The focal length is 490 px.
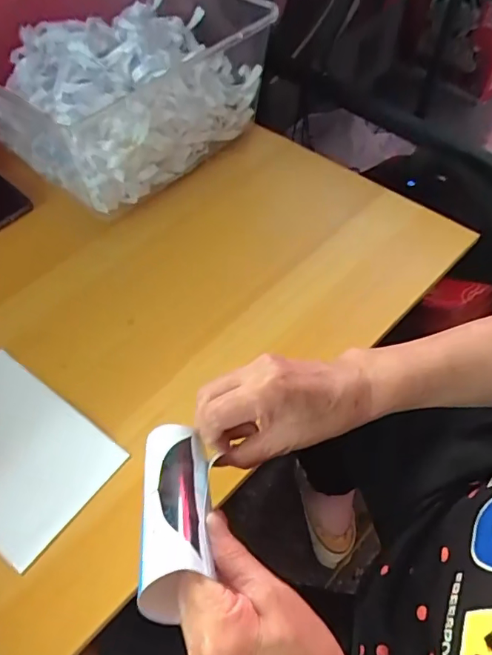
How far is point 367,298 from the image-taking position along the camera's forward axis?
53.4 centimetres

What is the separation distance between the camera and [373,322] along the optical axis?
514mm

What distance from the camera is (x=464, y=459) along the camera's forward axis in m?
0.50

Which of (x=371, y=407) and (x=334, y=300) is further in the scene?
(x=334, y=300)

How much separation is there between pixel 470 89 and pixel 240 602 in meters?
2.07

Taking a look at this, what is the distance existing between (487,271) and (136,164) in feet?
1.63

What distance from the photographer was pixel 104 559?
37.2 centimetres

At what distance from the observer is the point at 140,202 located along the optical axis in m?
0.57

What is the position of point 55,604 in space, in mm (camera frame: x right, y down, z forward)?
(-145, 211, 347)

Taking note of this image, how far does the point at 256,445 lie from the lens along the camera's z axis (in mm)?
339

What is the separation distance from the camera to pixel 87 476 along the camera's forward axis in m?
0.40

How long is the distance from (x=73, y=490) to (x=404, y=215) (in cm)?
46.7

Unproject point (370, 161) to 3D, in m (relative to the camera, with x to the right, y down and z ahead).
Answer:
(0.326, -0.432, 1.349)

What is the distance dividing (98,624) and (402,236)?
1.619 feet

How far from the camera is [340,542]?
815 millimetres

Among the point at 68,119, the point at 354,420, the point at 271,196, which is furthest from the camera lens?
the point at 271,196

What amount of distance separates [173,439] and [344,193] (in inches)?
15.66

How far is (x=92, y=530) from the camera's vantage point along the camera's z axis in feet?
1.26

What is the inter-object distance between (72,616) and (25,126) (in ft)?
1.55

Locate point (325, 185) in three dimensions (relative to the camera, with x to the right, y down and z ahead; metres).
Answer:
(0.095, -0.169, 0.610)

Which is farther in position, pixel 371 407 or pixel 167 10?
pixel 167 10

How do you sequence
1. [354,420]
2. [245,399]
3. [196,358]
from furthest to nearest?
[196,358]
[354,420]
[245,399]

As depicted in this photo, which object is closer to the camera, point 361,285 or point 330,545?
point 361,285
